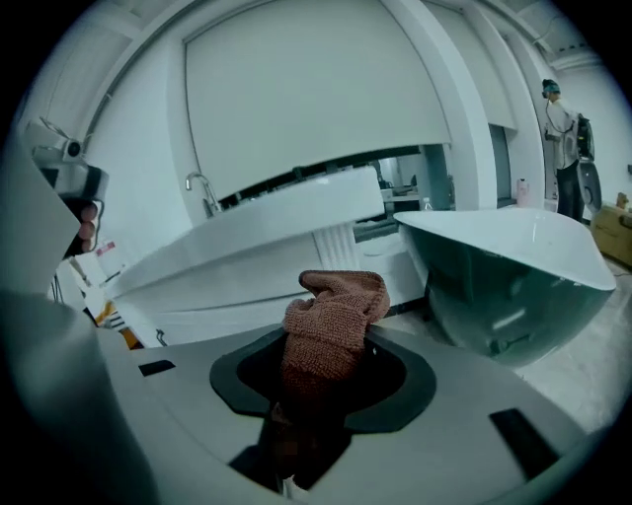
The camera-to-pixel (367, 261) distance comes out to 70.5 centimeters.
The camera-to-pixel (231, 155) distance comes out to 67.9 centimeters.
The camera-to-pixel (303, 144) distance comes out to 66.6 centimeters.
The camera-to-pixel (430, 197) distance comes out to 102.0 centimeters.
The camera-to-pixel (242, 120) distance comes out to 61.1 centimeters.
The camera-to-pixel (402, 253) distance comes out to 68.9 centimeters.
